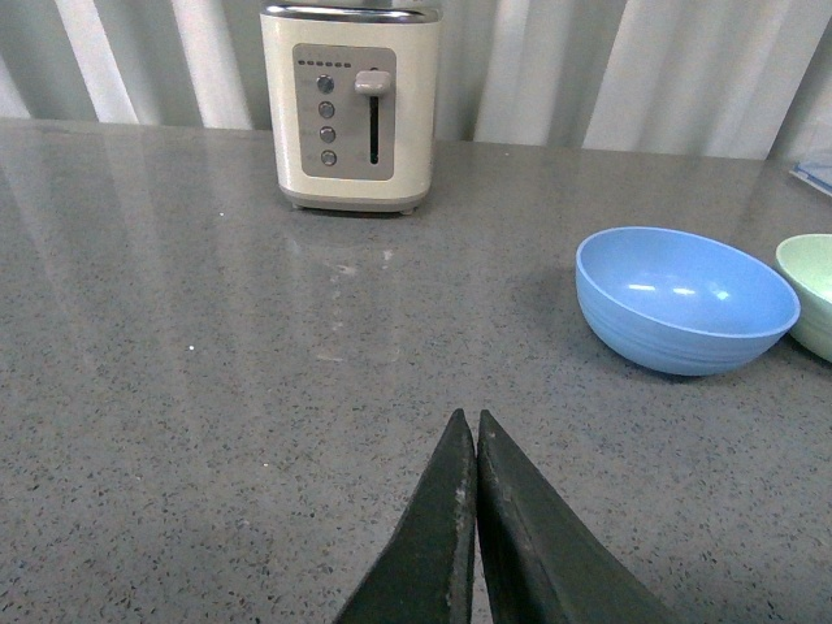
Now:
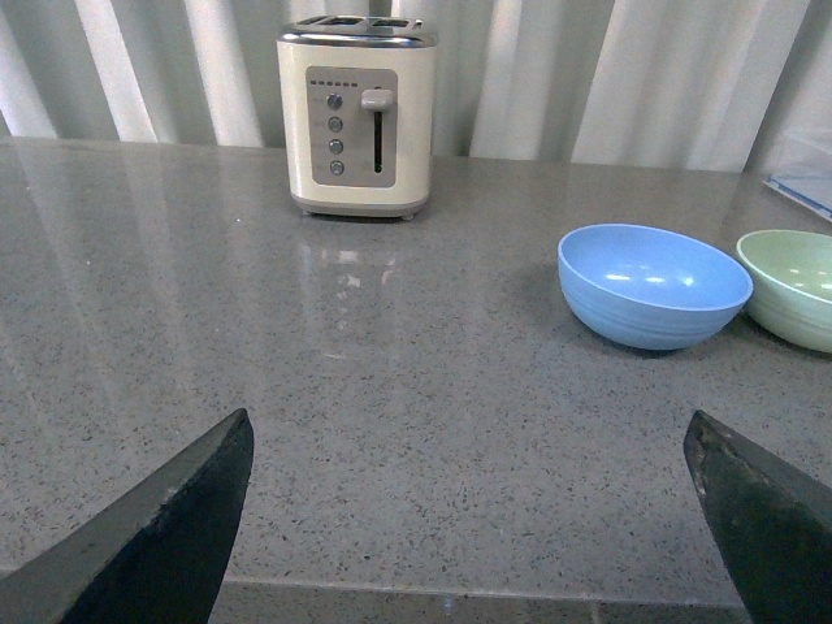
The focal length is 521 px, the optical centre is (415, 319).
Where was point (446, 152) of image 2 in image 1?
[449, 136]
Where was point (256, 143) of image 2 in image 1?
[245, 125]
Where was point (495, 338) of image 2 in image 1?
[504, 358]
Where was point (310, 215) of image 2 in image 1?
[300, 209]
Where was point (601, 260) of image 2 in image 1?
[623, 268]
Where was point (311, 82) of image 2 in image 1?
[299, 62]
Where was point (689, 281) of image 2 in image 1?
[723, 295]
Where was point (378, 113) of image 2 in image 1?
[375, 98]
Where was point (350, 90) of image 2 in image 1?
[342, 71]
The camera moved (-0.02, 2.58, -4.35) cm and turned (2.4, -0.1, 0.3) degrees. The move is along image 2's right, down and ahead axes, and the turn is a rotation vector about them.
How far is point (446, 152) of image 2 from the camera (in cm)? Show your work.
Same point in image 1: (449, 136)
Lens distortion: small
Without the rotation = (449, 136) rotated by (-2.4, 0.1, -0.3) degrees = (449, 160)
Disparity in y = 160 - 152 = 8 px, too small to triangulate
Estimated depth: about 80.1 cm
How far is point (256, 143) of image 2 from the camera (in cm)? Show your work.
Same point in image 1: (245, 125)
Lens distortion: small
Without the rotation = (245, 125) rotated by (-2.4, 0.1, -0.3) degrees = (248, 150)
Disparity in x = 248 - 256 = -8 px, too small to triangulate
Estimated depth: about 78.6 cm
